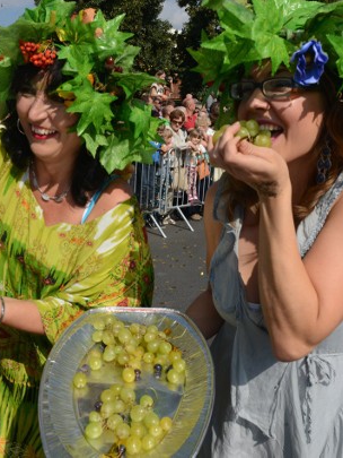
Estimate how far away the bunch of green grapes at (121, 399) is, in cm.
142.5
